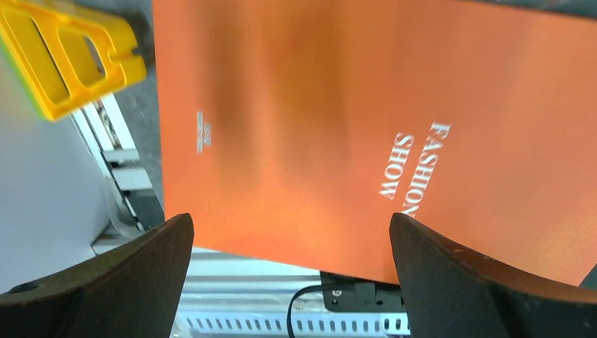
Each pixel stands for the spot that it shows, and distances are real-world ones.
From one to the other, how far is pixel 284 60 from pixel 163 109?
0.243 ft

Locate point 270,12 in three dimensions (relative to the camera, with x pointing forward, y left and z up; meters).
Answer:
(0.160, 0.013, 0.073)

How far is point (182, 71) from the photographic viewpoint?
0.18 m

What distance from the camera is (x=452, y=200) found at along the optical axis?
196mm

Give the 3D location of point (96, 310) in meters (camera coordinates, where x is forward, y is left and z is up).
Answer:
(0.075, 0.045, -0.032)

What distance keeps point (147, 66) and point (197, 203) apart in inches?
3.73

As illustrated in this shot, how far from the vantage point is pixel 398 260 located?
13.4 cm

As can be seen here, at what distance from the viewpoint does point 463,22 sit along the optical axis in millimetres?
153

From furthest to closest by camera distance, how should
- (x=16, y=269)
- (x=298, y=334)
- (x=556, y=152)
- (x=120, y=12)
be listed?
(x=298, y=334) > (x=16, y=269) > (x=120, y=12) > (x=556, y=152)

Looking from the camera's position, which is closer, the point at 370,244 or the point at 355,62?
the point at 355,62

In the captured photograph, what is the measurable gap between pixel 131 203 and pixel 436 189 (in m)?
0.26

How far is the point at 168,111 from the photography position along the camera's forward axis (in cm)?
19.0

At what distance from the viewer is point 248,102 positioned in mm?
182

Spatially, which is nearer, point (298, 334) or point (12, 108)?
point (12, 108)

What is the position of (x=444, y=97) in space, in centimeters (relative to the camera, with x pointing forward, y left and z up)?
(16.9, -7.2, 3.6)

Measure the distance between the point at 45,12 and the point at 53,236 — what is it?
0.576ft

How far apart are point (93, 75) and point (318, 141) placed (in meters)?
0.16

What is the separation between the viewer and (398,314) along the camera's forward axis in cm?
31.9

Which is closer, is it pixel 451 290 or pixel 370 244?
pixel 451 290

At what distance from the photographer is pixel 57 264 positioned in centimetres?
28.2

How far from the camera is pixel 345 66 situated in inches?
6.60

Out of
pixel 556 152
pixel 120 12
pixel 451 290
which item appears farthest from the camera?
pixel 120 12

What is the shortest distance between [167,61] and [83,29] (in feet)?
0.20
